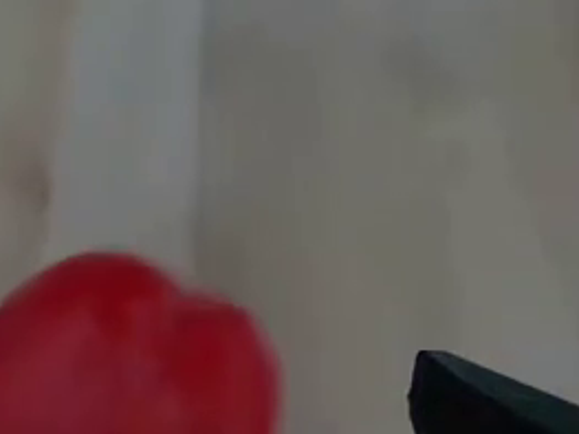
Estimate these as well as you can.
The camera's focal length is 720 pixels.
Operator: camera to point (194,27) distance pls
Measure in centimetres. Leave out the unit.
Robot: 25.0
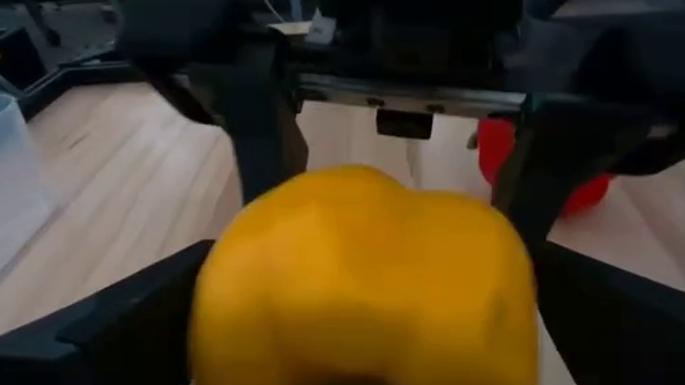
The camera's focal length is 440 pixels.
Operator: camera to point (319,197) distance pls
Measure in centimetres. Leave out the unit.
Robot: 8.9
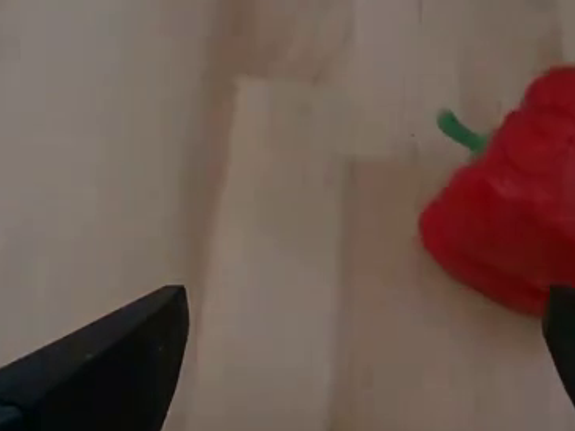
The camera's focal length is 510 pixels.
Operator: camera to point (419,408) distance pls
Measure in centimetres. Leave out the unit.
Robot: 16.5
